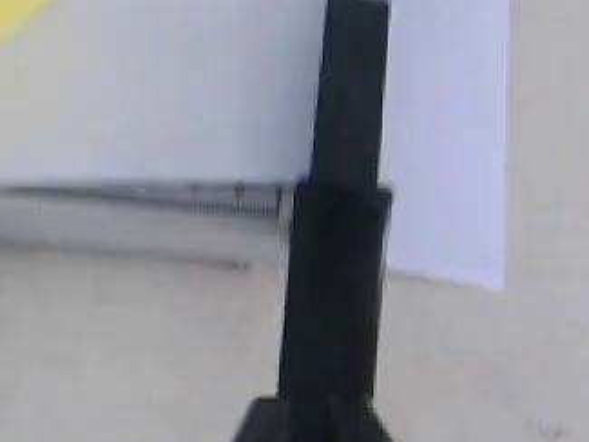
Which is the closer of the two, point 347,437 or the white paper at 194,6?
point 347,437
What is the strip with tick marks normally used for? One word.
Measuring
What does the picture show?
A black gripper-like part reaches over white sheet-like items and a ruler-like strip on a pale surface, with a bit of yellow in the top left corner.
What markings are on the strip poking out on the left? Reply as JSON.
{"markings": "small dark tick marks"}
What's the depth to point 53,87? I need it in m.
about 0.214 meters
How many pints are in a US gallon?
There are 8 pints in a US gallon.
